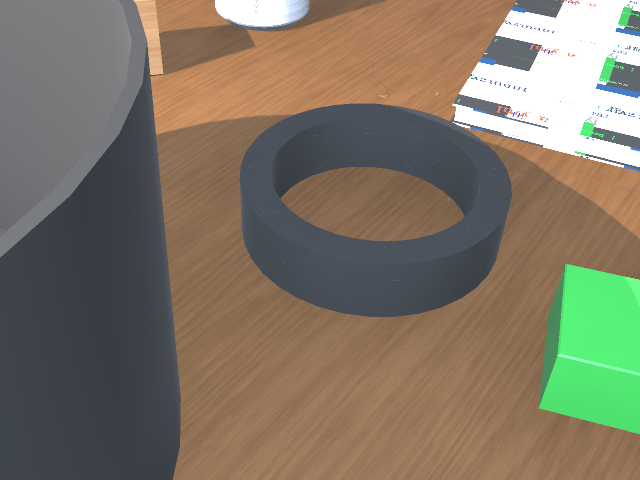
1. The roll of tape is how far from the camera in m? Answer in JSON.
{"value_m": 0.240}
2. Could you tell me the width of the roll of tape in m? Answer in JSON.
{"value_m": 0.093}
